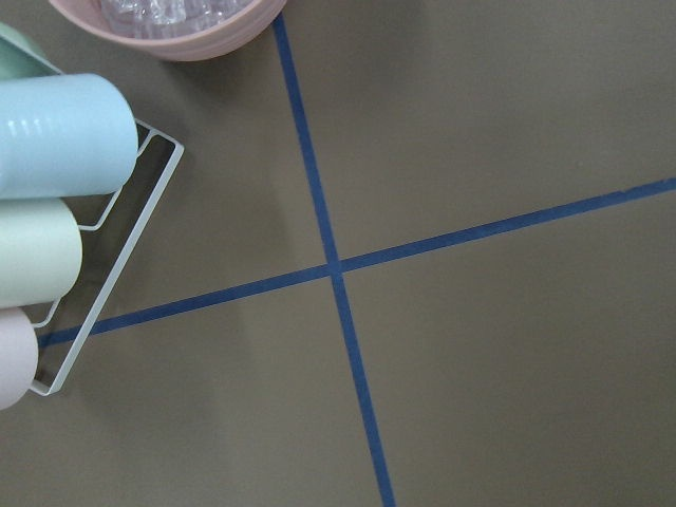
Input: How much is the distance from the surface at (x=560, y=211) to the surface at (x=372, y=336)? [millimetres] Just the number.
Output: 176
Input: depth from camera for the surface at (x=560, y=211)
[millimetres] Just the number.
Output: 384
Input: Guess how far the surface at (x=250, y=447) is from the lens. [millimetres] Just the number.
Output: 389
Input: What depth does the camera see the surface at (x=153, y=119) at? [millimetres] Just the number.
Output: 402
Input: What's the distance to the surface at (x=345, y=129) from the camera position? [millimetres] Just the number.
Output: 394
